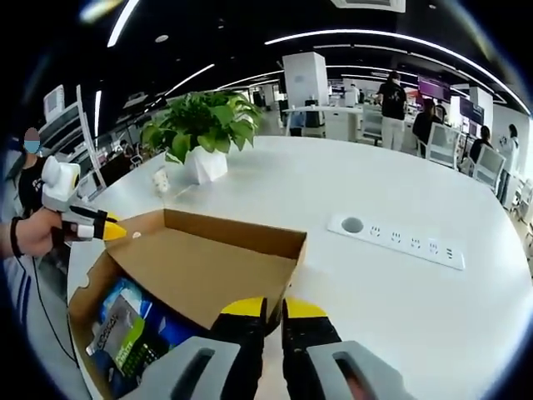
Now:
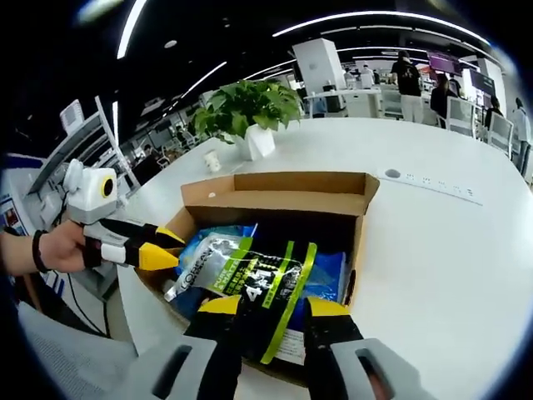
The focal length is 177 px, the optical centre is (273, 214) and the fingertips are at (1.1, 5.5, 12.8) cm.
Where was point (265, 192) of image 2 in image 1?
[194, 238]
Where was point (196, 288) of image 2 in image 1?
[106, 354]
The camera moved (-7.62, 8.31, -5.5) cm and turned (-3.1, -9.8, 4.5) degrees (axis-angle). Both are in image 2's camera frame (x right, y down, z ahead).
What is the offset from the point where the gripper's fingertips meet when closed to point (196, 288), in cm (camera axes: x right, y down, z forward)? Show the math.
Same point in image 1: (106, 354)
Lens distortion: too large to triangulate
Depth ≈ 17.5 cm
Right of the camera ≈ -8.7 cm
Down from the camera ≈ 8.4 cm
Offset = (right, down, depth) - fingertips = (-8.7, 8.4, 17.5) - (1.1, 5.5, 12.8) = (-9.8, 2.9, 4.7) cm
If I closed now, would that point be between the fingertips? no
